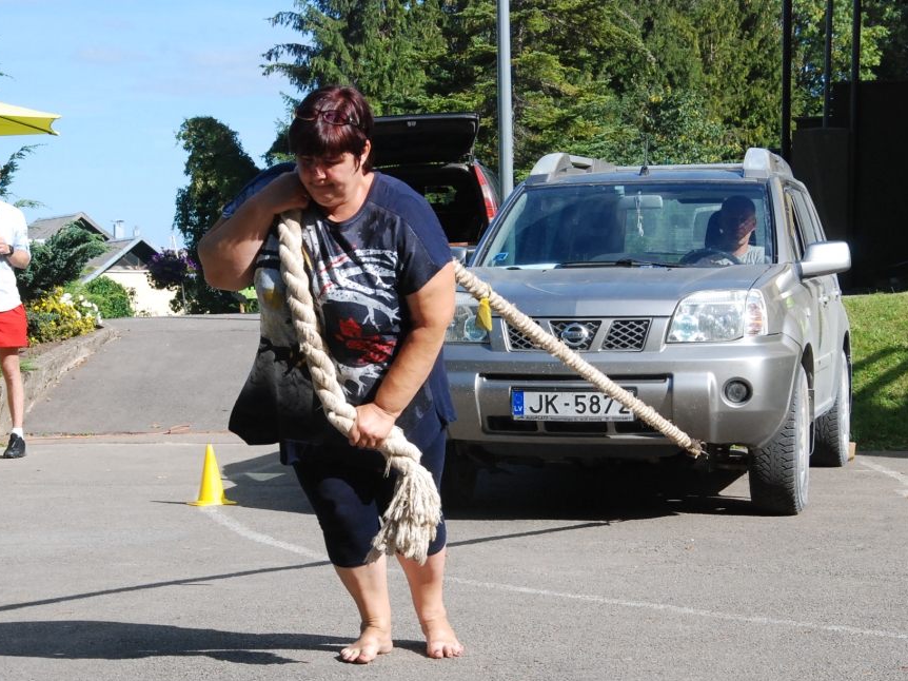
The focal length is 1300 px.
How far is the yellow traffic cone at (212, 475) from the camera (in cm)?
775.0
